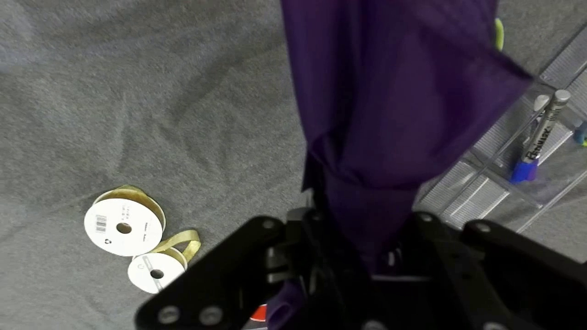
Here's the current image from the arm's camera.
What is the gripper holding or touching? The gripper is holding a piece of purple fabric.
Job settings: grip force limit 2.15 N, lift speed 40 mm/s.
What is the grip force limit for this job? 2.15 N
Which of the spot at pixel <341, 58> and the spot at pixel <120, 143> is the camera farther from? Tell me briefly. The spot at pixel <120, 143> is farther.
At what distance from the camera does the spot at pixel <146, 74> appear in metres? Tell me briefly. About 0.382 meters.
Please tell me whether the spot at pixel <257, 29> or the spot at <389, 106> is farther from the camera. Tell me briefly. My answer is the spot at pixel <257, 29>.
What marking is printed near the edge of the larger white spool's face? A barcode
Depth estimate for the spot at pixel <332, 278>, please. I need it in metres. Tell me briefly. It's about 0.088 meters away.
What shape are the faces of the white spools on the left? Round, with a central hole
